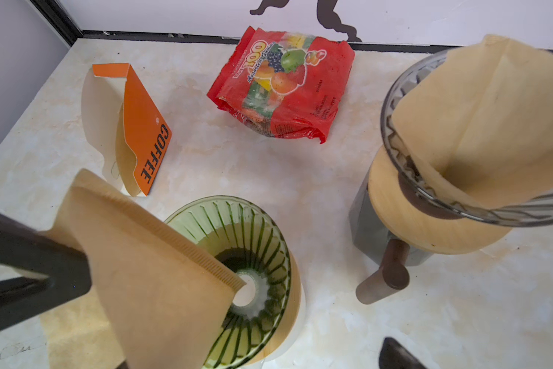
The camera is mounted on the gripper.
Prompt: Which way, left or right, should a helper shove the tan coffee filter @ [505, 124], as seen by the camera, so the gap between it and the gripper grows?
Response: right

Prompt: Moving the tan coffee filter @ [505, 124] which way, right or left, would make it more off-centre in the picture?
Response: right

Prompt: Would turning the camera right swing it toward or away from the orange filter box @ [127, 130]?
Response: away from

